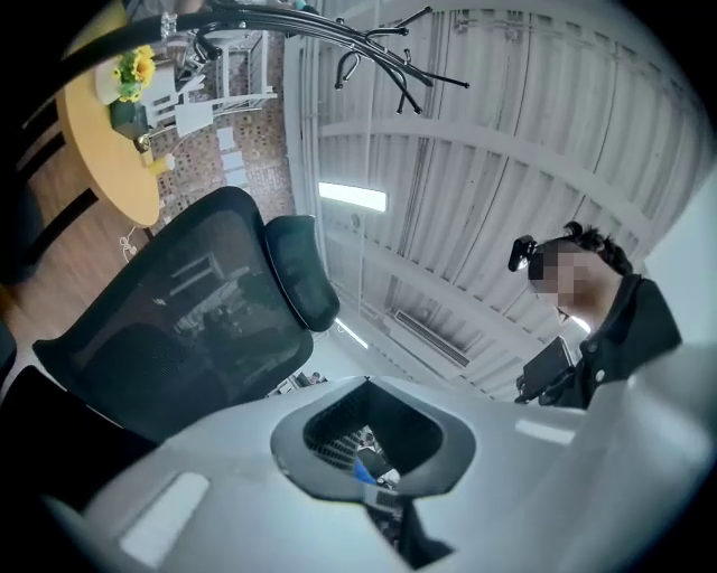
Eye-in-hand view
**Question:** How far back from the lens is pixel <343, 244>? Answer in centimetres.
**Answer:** 257.2 cm

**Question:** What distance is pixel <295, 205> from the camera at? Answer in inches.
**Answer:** 91.4 in

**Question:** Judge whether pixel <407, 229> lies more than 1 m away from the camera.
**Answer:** Yep

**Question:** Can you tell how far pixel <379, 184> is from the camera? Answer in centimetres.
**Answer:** 186.0 cm

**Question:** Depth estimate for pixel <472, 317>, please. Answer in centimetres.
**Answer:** 175.3 cm

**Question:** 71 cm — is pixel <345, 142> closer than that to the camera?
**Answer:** Nope

